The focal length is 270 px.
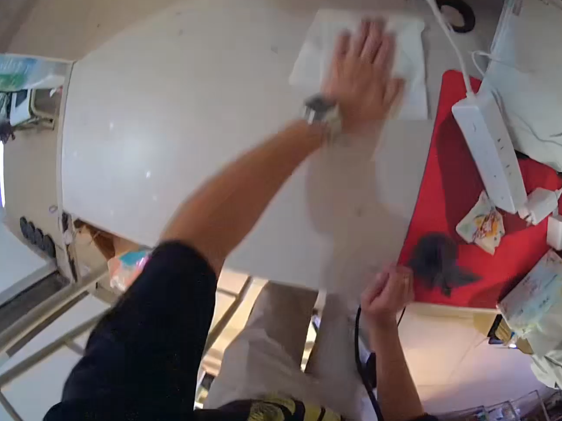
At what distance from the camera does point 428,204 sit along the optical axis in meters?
0.36

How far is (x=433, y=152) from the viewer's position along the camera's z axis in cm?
34.6

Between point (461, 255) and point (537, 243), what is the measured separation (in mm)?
188

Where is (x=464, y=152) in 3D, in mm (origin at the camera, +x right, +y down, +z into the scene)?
(273, -89, 327)

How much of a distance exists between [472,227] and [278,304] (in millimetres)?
520

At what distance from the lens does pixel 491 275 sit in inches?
13.80

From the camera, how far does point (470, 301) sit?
1.241ft

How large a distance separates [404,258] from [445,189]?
130 millimetres

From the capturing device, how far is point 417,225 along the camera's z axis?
0.38 meters

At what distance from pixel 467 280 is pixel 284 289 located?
46.6 cm

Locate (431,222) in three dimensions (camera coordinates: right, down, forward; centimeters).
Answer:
(23.0, 1.9, 36.7)

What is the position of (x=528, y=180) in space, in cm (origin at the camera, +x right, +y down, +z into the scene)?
(39.7, -5.0, 29.3)

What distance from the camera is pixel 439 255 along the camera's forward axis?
37.0 centimetres

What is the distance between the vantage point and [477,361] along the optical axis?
3.820ft

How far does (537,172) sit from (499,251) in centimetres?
15.7

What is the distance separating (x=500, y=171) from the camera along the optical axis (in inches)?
10.63

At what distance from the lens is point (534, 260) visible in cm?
33.2
